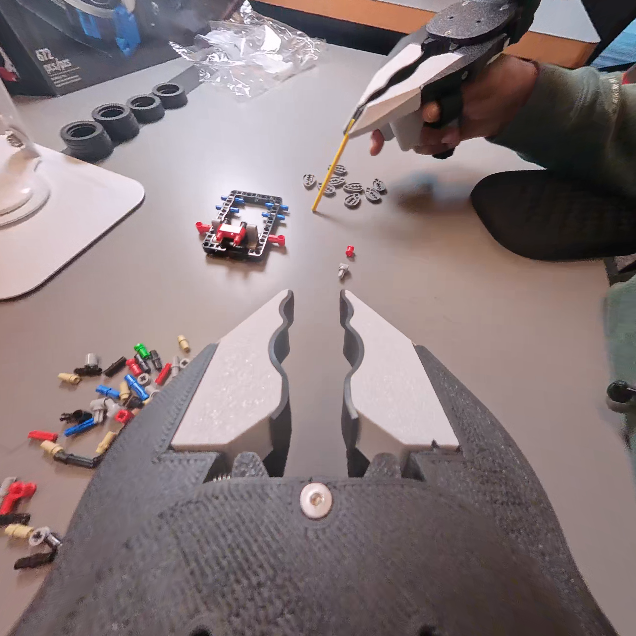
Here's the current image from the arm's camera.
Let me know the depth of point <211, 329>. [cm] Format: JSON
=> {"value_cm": 21.3}
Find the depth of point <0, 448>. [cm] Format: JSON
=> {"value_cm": 16.5}
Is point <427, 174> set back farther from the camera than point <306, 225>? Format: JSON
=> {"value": true}
